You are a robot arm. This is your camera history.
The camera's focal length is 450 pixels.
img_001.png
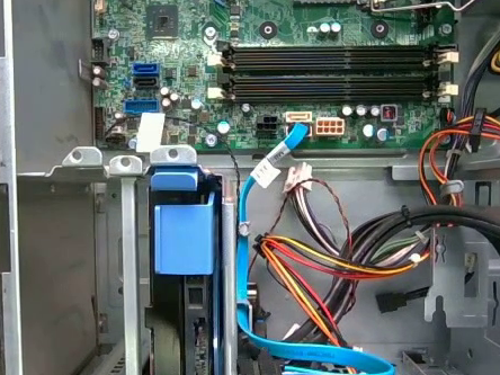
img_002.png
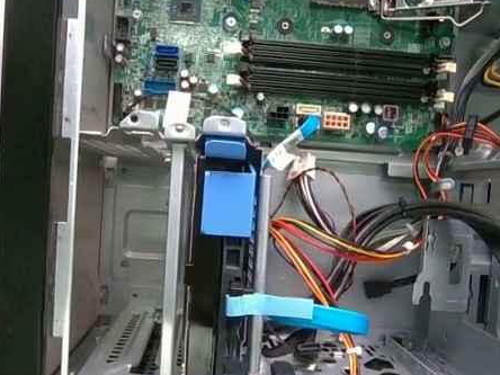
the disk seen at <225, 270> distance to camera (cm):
18.5
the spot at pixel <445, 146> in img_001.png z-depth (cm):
30.5
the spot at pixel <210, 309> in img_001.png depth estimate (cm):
17.1
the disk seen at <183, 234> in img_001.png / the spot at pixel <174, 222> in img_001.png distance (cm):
0.6
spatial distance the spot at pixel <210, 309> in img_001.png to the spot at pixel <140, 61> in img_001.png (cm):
19.6
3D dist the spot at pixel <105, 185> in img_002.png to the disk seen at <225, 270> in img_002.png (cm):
17.6
